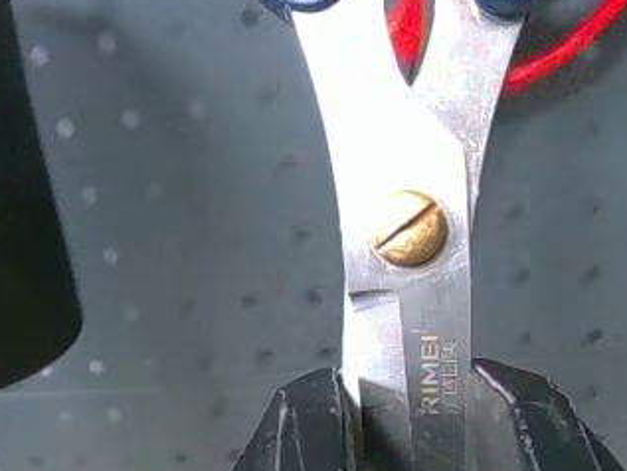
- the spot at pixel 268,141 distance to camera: 26.5 cm.
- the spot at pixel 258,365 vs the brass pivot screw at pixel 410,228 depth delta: 21.1 cm.
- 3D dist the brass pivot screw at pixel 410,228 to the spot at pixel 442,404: 2.3 cm.
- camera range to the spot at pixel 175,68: 26.1 cm.
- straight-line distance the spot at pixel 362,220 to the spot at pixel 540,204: 17.2 cm.
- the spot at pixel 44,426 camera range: 34.4 cm.
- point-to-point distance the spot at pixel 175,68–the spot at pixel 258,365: 11.6 cm.
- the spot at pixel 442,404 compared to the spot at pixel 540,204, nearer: The spot at pixel 442,404.
